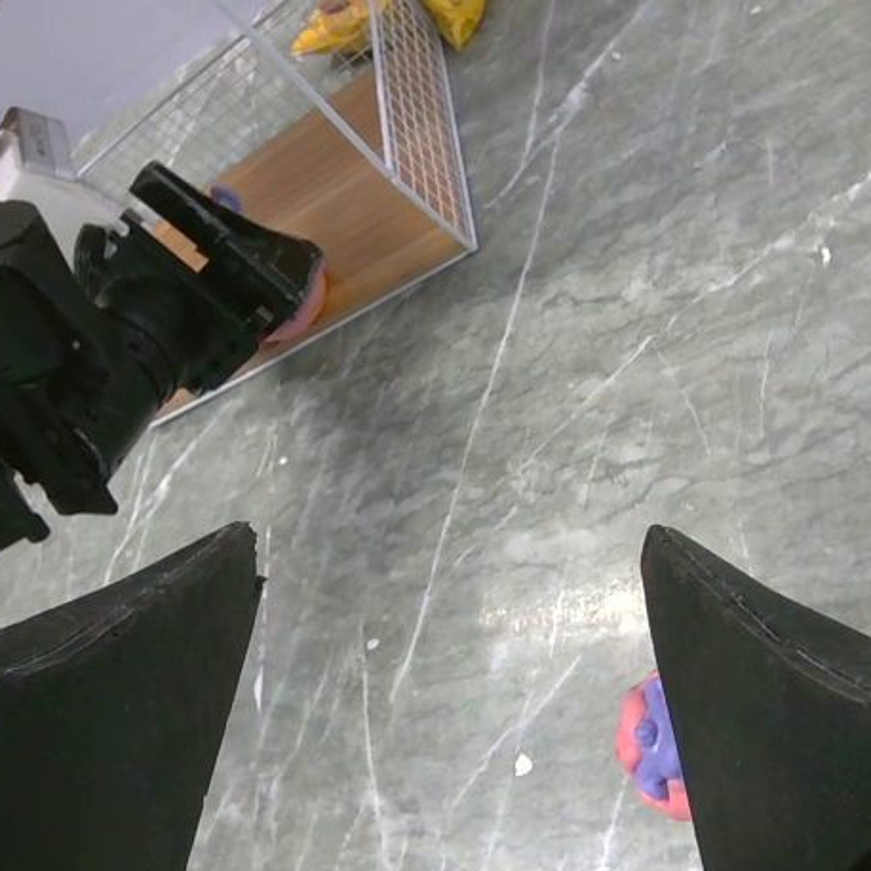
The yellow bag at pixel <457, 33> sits 0.444 meters from the gripper's fingertips.
